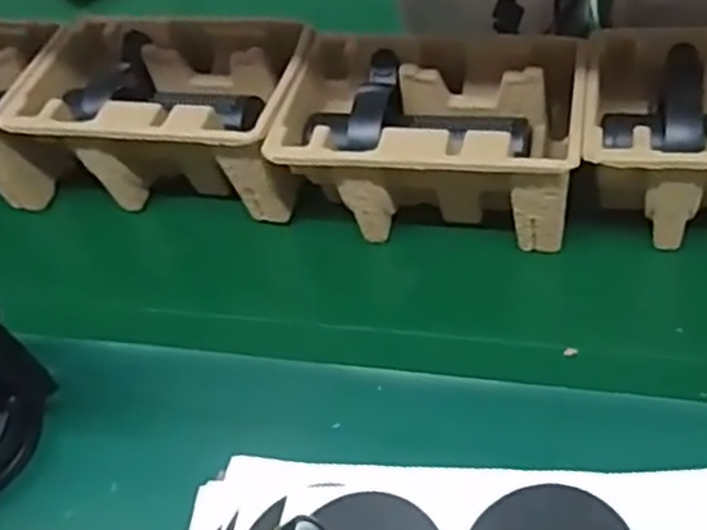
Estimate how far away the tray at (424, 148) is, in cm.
63.8
